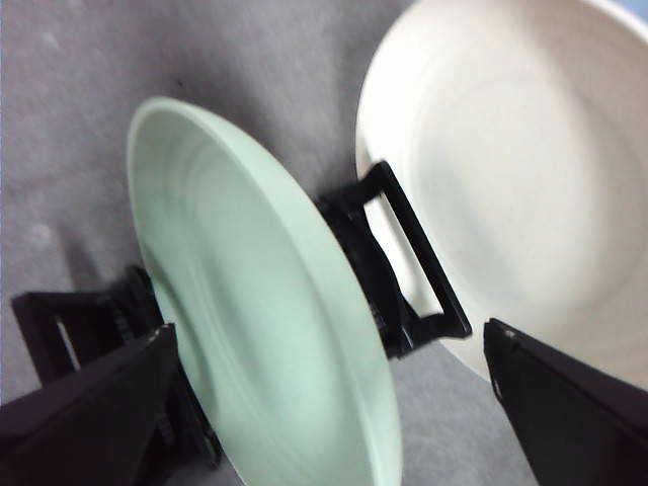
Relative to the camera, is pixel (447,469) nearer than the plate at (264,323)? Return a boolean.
False

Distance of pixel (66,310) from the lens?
9.6 inches.

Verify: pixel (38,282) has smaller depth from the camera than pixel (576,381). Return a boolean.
False

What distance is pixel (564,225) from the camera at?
8.4 inches.

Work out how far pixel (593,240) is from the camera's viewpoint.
7.8 inches.

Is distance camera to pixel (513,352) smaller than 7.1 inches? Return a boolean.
True

